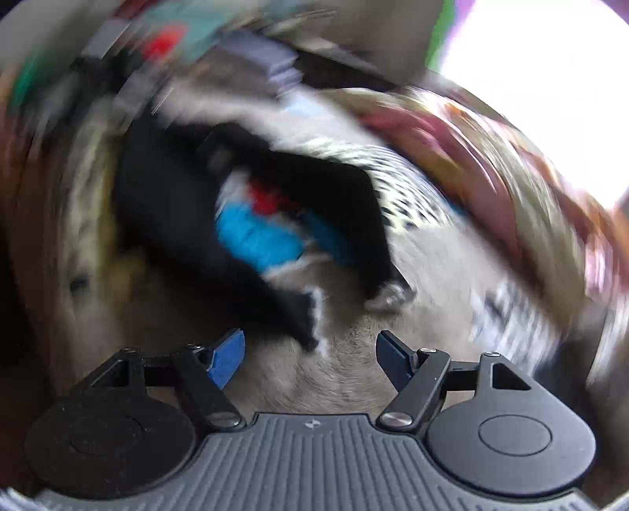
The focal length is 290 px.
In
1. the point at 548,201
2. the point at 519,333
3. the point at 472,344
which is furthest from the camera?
the point at 548,201

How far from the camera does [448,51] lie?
51.63 inches

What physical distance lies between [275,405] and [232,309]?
7.1 centimetres

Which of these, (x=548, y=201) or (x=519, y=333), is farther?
(x=548, y=201)

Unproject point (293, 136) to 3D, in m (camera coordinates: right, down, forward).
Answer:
(-0.034, -0.240, 0.506)

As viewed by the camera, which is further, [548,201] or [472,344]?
[548,201]

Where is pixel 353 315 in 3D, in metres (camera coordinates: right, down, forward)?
(0.038, 0.046, 0.263)

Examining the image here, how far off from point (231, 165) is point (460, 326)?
0.358 meters

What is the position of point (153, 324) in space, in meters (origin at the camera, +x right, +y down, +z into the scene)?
(-0.107, 0.040, 0.174)

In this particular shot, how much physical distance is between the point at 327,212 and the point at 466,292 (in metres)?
0.258

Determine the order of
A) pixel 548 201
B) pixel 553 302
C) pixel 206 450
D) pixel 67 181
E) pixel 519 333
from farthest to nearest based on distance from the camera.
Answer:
1. pixel 548 201
2. pixel 553 302
3. pixel 519 333
4. pixel 67 181
5. pixel 206 450

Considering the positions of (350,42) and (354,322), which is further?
(350,42)

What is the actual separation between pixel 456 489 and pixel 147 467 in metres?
0.055

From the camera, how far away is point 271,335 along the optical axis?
211 millimetres

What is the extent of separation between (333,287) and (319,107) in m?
0.702

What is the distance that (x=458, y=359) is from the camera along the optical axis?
0.951ft

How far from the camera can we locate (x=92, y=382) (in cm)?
6.0

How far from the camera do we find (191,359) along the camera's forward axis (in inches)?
3.25

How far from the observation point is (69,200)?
7.66 inches

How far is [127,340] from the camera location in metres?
0.157

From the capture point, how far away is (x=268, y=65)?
0.564m

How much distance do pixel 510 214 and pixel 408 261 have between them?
1.523ft

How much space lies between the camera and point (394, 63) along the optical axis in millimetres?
1731
